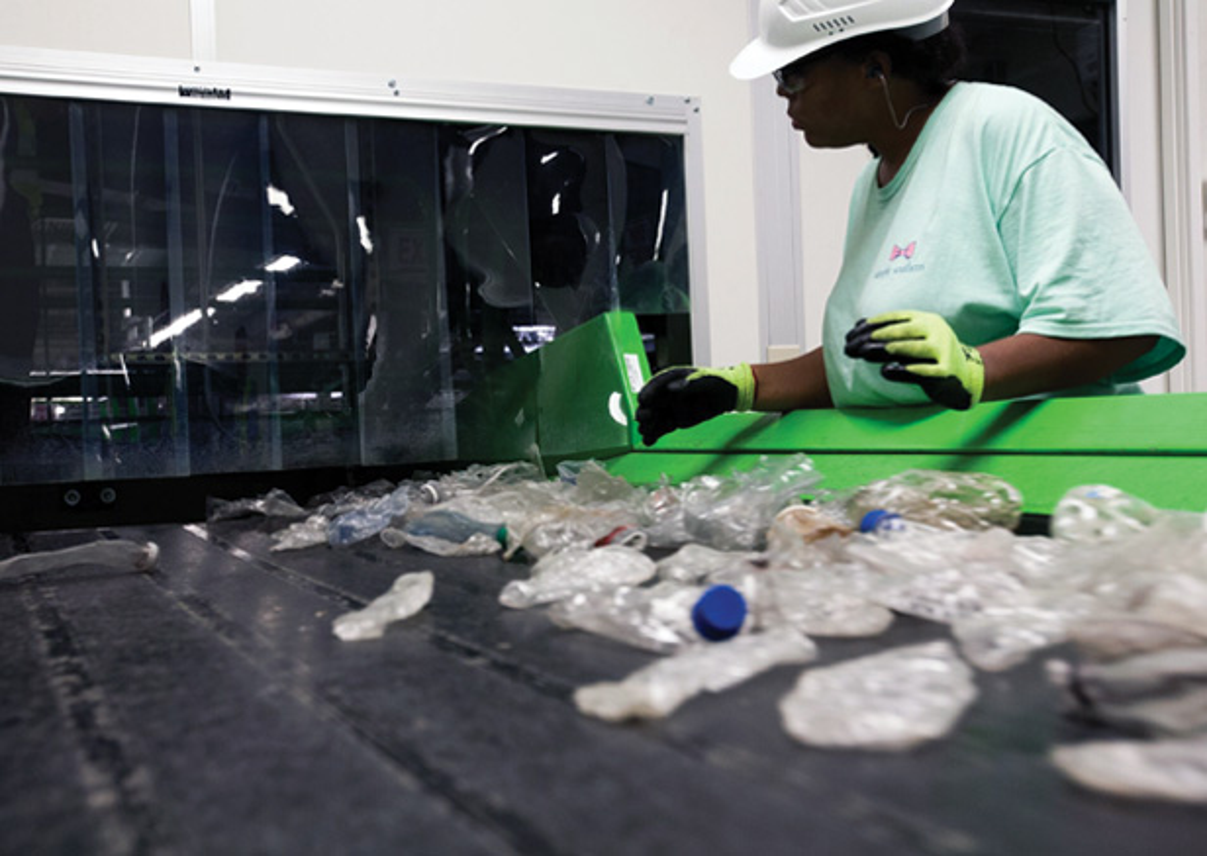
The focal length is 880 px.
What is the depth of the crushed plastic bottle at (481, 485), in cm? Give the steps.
Edges: (419, 491), (540, 468)
True size ≈ 24.5 cm
Size in the image = sqrt((540 - 419)^2 + (491 - 468)^2) = 123 px
Distance from the camera = focal length * true size / size in the image = 880 * 24.5 / 123 = 175.3 cm
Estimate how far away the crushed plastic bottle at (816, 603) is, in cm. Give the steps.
Edges: (751, 608), (888, 608)
True size ≈ 11.4 cm
Size in the image = 888 - 751 = 137 px
Distance from the camera = focal length * true size / size in the image = 880 * 11.4 / 137 = 73.2 cm
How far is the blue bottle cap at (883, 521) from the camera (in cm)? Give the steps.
Edges: (858, 526), (901, 518)
True size ≈ 4.9 cm
Size in the image = sqrt((901 - 858)^2 + (526 - 518)^2) = 44 px
Distance from the camera = focal length * true size / size in the image = 880 * 4.9 / 44 = 98.0 cm
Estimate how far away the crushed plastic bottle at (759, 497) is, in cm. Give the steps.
Edges: (682, 517), (820, 478)
True size ≈ 19.1 cm
Size in the image = sqrt((820 - 682)^2 + (517 - 478)^2) = 143 px
Distance from the camera = focal length * true size / size in the image = 880 * 19.1 / 143 = 117.5 cm
